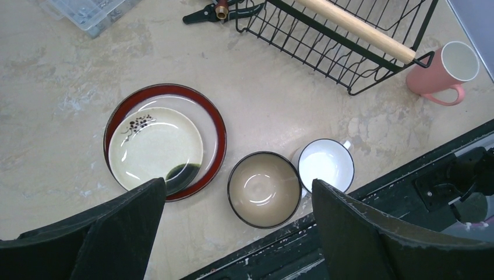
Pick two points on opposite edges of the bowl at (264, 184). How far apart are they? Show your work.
True size ≈ 12.4 cm
Opposite edges: (264, 151), (264, 228)
Size in pixels = 228 - 151 = 77 px
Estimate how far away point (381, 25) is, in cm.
58.6
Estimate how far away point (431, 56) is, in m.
0.350
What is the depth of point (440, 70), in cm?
47.2
